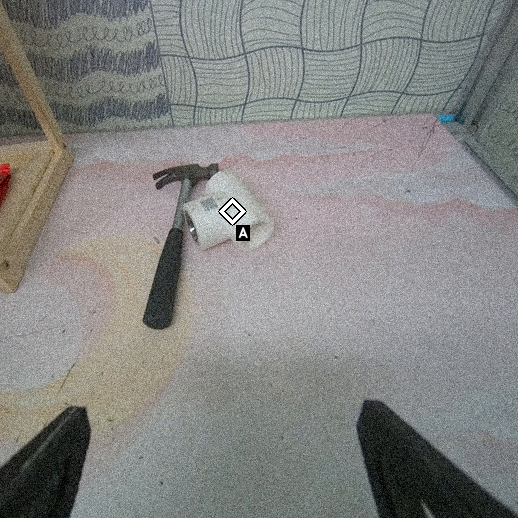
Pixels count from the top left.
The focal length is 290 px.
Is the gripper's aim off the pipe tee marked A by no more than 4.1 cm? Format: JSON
{"result": true}
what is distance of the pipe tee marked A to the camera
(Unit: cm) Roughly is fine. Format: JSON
{"result_cm": 22}
